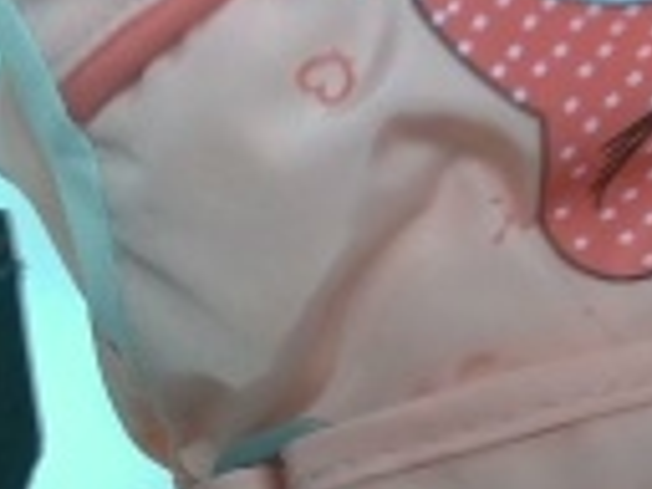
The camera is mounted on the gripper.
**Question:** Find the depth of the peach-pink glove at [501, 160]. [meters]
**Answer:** 0.10 m

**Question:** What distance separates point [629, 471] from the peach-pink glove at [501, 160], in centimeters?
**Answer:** 3 cm

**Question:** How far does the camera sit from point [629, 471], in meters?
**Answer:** 0.08 m

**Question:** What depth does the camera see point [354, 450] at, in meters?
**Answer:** 0.08 m

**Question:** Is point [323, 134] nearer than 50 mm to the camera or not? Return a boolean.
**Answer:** False

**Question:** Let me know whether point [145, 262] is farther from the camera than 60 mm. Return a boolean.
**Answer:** True

